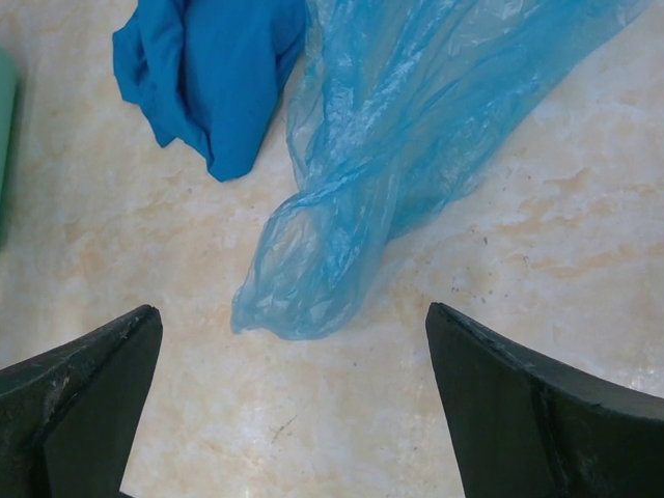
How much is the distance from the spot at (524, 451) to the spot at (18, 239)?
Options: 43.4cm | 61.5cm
61.5cm

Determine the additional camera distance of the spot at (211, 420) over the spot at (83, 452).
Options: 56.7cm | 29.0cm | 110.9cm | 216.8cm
29.0cm

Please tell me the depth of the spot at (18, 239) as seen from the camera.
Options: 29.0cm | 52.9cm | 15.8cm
52.9cm

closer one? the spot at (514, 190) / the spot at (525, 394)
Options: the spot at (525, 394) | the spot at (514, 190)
the spot at (525, 394)

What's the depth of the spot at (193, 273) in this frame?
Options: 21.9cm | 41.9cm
41.9cm

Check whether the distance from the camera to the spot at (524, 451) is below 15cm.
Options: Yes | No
Yes

